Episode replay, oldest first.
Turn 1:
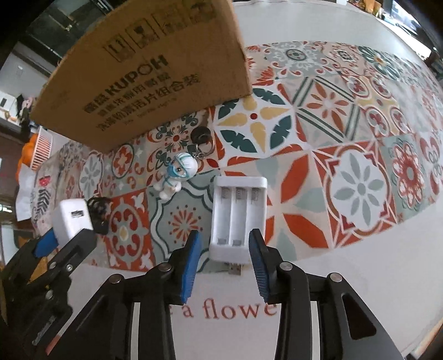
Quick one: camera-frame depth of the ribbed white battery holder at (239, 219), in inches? 6.0 in
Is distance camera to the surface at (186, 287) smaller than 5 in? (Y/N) Y
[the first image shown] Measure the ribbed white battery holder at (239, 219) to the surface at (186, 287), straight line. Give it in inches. 3.6 in
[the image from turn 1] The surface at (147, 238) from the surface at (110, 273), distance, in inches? 4.1 in
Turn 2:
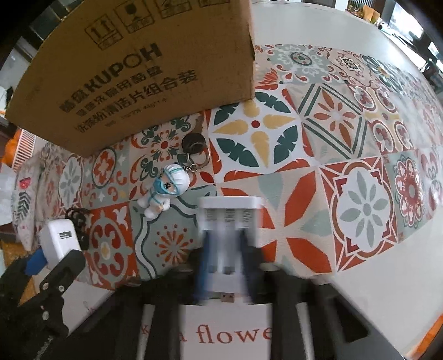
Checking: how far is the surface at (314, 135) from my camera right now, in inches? 5.5 in
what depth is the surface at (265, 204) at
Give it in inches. 5.3 in
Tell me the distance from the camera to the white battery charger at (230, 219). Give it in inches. 4.9 in
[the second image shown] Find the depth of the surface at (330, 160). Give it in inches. 5.2 in
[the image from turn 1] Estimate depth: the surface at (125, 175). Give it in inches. 7.9 in
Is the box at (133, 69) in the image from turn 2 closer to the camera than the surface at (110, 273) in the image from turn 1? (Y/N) Y
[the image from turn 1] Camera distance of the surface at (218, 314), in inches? 5.6 in
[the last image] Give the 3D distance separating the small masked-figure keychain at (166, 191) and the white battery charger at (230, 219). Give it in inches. 2.1 in
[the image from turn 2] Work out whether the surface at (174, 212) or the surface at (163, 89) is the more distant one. The surface at (174, 212)
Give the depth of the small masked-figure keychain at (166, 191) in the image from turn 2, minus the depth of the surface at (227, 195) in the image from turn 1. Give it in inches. -1.1 in
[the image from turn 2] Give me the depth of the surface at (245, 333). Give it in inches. 4.6 in
